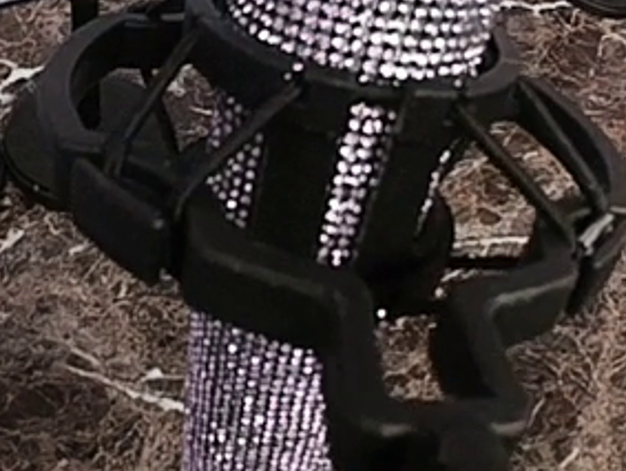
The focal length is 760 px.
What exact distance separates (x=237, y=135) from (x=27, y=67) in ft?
1.56

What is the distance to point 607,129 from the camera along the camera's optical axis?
0.59 metres

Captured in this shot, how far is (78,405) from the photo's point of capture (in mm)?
374

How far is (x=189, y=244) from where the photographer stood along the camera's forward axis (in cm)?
9.7

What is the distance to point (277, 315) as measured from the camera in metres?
0.10

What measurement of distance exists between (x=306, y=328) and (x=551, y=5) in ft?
2.26

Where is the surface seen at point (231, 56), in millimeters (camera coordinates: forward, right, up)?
(104, -12, 25)

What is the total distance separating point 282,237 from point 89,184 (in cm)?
3.1

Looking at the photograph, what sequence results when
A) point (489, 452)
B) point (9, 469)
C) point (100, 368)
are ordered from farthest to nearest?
point (100, 368), point (9, 469), point (489, 452)

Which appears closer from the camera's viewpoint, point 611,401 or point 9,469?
point 9,469

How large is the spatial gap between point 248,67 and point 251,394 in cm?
7.0

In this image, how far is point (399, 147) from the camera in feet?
0.35

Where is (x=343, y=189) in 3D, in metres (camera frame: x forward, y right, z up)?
(0.112, 0.005, 0.007)

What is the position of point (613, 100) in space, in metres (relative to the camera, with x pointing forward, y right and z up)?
(0.615, 0.260, 0.117)

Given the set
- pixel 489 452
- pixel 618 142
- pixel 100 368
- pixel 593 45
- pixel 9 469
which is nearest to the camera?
pixel 489 452

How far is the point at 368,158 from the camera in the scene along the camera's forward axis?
10.8 centimetres

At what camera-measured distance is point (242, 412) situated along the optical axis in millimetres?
151

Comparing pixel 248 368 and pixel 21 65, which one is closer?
pixel 248 368

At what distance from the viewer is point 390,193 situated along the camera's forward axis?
0.11m

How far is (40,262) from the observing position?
423 millimetres

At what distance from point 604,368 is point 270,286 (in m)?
0.40

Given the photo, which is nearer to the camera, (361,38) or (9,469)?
(361,38)

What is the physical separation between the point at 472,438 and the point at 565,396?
387 millimetres
